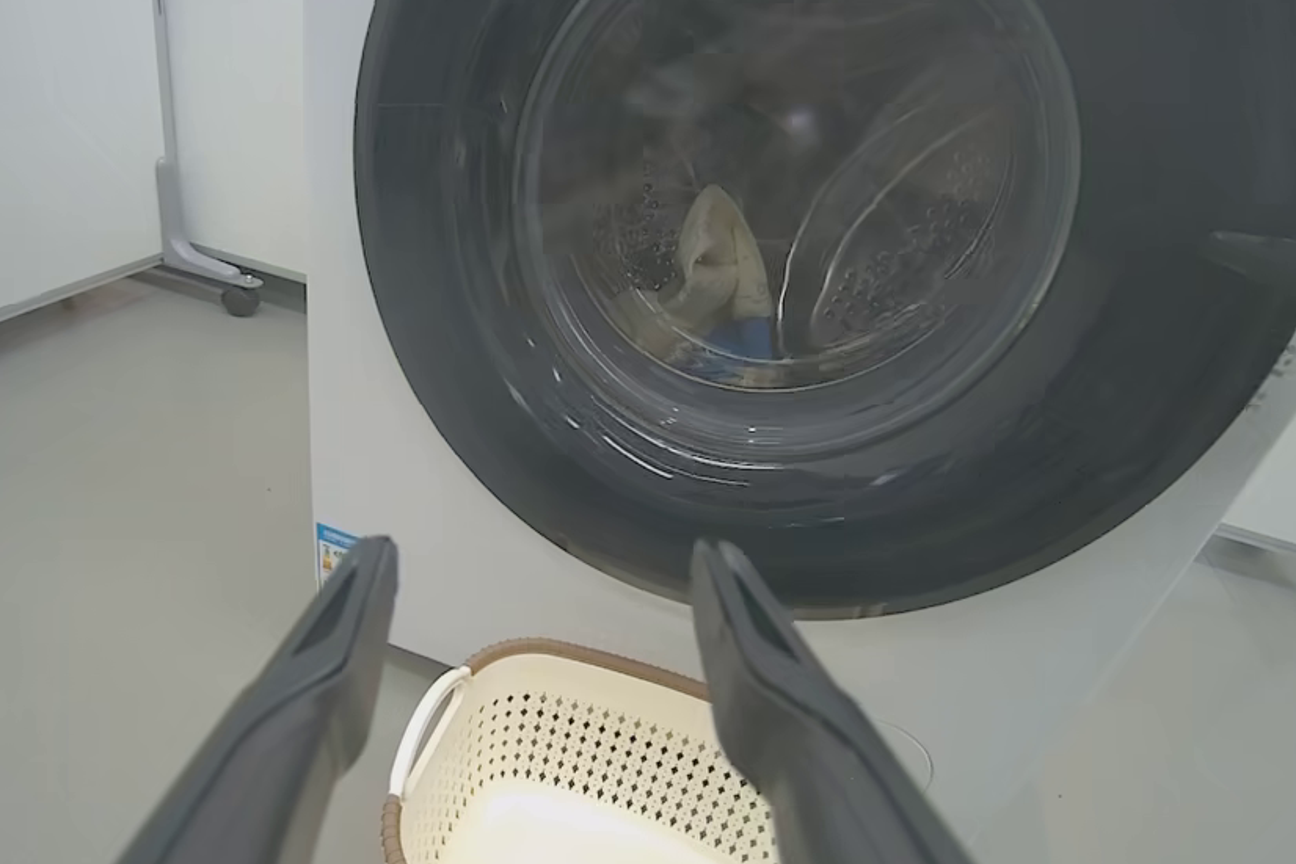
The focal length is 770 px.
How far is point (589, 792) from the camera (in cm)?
61.4
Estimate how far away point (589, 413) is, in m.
0.519
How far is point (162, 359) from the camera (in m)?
1.201
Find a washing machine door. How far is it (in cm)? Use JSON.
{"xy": [432, 297], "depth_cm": 49.2}
